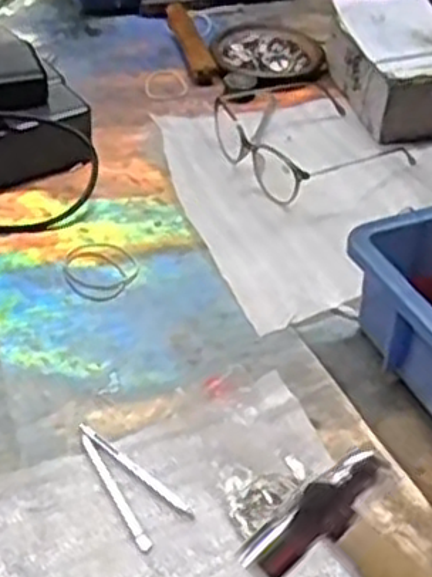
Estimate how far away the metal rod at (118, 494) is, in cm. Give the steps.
Endpoints: (80, 435), (148, 552)
Actual size ≈ 8.0 cm
Size in pixels = sqrt((148 - 80)^2 + (552 - 435)^2) = 135 px
Focal length ≈ 890 px
Depth = focal length * actual size / size in pixels = 890 * 8.0 / 135 = 52.7 cm
